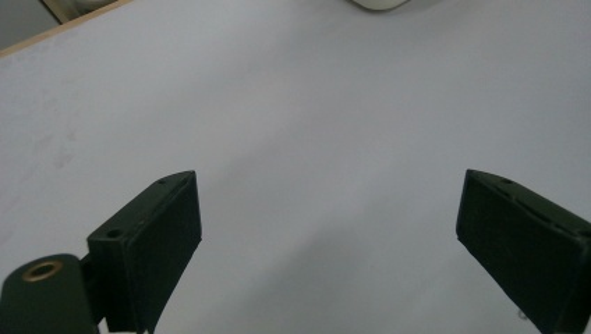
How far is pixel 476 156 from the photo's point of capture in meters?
0.162

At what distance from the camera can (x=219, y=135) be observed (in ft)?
0.642

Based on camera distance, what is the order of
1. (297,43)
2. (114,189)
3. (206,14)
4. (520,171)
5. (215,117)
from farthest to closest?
(206,14) → (297,43) → (215,117) → (114,189) → (520,171)

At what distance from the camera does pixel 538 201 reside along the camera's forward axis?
7.4cm

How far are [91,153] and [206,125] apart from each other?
0.266 ft

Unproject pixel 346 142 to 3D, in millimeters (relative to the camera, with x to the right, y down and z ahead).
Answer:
(30, -14, 179)

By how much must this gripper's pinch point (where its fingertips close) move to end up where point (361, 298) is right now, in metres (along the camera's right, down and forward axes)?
(0.019, 0.050, 0.018)

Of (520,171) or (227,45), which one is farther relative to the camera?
(227,45)

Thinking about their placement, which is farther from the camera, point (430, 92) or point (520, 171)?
point (430, 92)

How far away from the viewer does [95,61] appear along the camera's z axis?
264mm

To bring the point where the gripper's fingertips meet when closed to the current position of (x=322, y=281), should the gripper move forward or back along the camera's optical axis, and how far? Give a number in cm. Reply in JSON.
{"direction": "forward", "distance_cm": 2.4}

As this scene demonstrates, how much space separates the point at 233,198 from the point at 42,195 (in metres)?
0.126

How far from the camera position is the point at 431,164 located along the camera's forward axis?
0.163m

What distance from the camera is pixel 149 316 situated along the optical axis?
71 mm

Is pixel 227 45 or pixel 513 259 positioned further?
pixel 227 45

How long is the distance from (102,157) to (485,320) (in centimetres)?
22.9

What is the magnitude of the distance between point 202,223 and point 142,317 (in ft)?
0.313

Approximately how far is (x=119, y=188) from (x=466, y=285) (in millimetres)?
192

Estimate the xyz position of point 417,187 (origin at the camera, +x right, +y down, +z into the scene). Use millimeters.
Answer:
(63, 10, 157)

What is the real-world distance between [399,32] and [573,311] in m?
0.213

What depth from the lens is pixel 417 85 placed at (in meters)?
0.196

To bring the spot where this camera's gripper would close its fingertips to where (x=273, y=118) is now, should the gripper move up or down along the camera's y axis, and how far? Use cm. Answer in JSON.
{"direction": "up", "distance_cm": 3.9}

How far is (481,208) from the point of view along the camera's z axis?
86mm

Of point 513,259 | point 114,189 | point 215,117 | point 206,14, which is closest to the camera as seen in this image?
point 513,259

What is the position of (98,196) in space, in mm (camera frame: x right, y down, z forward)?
(-120, 18, 182)

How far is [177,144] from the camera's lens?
19.7cm

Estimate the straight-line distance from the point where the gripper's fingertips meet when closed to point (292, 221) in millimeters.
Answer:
49
